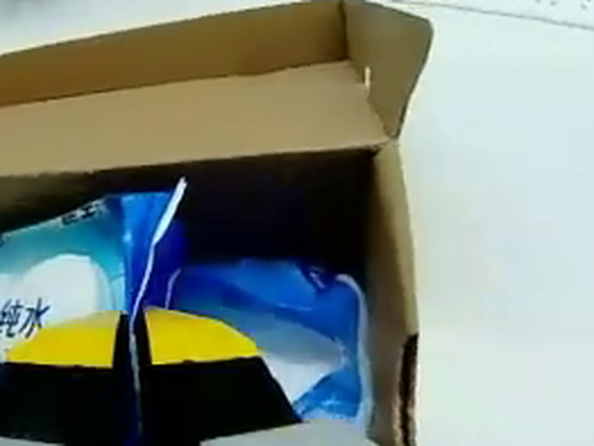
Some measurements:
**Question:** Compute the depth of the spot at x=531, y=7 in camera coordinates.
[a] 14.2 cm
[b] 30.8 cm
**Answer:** [b] 30.8 cm

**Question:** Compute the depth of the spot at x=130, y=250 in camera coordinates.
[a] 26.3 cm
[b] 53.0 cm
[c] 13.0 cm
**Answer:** [c] 13.0 cm

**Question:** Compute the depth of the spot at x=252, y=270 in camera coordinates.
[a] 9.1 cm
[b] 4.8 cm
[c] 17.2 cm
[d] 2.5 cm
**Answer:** [c] 17.2 cm

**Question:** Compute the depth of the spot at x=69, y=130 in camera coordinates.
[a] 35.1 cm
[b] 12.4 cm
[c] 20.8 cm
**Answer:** [c] 20.8 cm

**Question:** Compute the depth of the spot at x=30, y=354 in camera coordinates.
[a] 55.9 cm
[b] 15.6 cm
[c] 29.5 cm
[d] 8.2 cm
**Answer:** [d] 8.2 cm

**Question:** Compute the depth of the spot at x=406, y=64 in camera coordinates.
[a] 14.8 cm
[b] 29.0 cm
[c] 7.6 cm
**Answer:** [a] 14.8 cm

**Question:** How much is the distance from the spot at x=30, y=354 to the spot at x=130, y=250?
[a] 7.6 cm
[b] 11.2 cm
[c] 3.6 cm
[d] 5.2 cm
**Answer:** [d] 5.2 cm

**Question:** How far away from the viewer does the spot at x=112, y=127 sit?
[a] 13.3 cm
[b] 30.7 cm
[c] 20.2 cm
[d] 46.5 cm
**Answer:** [c] 20.2 cm

